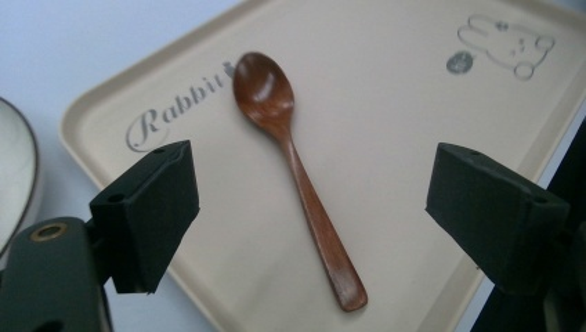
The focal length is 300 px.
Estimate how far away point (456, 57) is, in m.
0.255
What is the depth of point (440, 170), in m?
0.097
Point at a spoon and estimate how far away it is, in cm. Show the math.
Position in the image: (263, 91)
Edges: (244, 56), (367, 301)
Apparent size = sqrt((367 - 244)^2 + (301 - 56)^2) = 274 px
Actual size ≈ 18.2 cm
Depth = focal length * actual size / apparent size = 300 * 18.2 / 274 = 19.9 cm
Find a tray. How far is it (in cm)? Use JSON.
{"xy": [418, 72], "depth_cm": 24.5}
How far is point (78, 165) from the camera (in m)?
0.199
